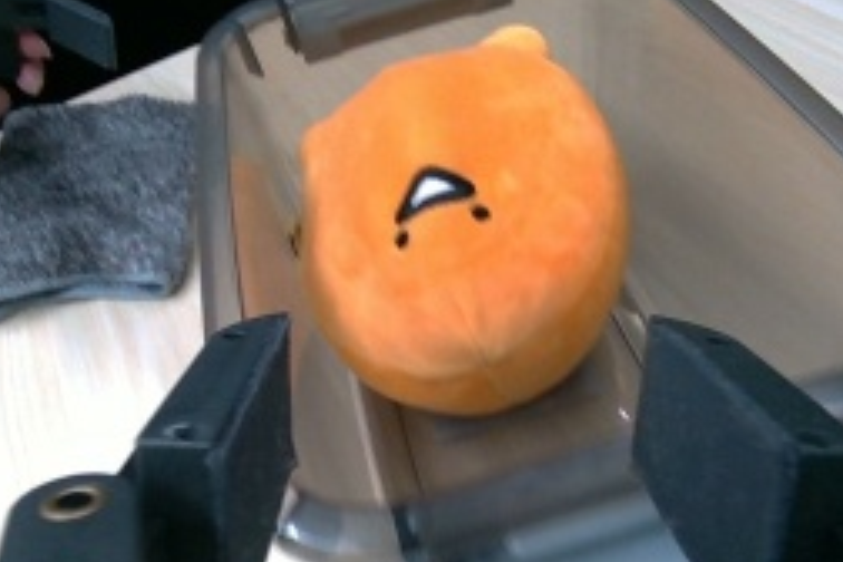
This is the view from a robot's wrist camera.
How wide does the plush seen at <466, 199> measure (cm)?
11.1 cm.
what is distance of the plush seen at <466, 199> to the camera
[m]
0.224 m.
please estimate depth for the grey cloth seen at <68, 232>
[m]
0.378 m.
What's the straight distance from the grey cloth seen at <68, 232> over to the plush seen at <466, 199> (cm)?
24.6 cm.
